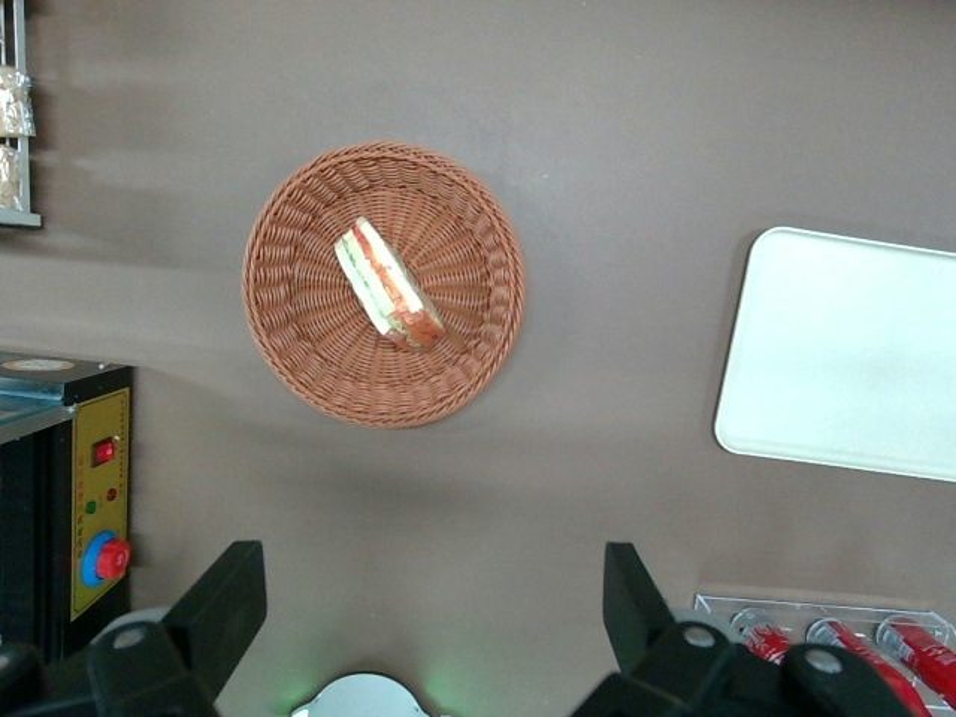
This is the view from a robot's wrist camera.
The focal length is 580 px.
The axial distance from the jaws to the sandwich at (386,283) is 41 cm.
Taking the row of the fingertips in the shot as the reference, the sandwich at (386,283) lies above it.
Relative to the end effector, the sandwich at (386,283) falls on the left.
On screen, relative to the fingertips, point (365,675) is lower.
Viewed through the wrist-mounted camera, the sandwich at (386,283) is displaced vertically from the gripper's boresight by 7 cm up.
